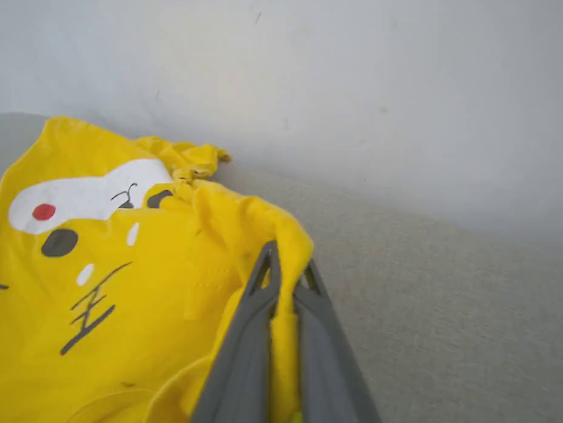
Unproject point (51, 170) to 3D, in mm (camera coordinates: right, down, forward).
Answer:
(-246, -44, 314)

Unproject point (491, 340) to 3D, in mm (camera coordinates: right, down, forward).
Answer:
(147, 90, 204)

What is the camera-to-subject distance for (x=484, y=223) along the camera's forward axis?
36.9 cm

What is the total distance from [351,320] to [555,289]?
0.575 feet

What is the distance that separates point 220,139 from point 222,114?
0.163 feet

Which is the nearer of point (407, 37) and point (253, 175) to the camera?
point (407, 37)

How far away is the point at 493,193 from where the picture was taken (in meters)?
0.34

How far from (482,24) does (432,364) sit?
26.2cm

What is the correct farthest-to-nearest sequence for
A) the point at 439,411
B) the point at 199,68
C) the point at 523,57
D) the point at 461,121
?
the point at 199,68 → the point at 461,121 → the point at 523,57 → the point at 439,411

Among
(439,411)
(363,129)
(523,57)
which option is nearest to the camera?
(439,411)

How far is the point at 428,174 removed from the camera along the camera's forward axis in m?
0.35

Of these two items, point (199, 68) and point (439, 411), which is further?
point (199, 68)

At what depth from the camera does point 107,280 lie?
0.724 ft

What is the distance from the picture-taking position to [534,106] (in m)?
0.26

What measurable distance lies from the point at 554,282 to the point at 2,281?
44.2cm

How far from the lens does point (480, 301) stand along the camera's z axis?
0.23 m

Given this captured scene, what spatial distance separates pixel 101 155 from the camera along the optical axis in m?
0.34

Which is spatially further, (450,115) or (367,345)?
(450,115)

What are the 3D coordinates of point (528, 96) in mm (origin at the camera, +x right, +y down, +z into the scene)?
(217, -102, 254)

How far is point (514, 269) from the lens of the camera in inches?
9.74

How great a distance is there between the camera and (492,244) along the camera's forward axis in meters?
0.27

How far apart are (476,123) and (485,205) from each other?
113 mm

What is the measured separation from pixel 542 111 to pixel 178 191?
328mm
